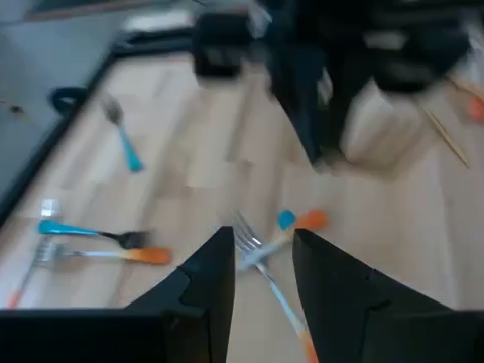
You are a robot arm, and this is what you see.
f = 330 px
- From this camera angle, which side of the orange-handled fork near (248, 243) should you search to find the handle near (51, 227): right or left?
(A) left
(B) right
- A
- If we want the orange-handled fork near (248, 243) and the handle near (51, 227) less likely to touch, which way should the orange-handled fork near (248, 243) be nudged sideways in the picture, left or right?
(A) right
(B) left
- A
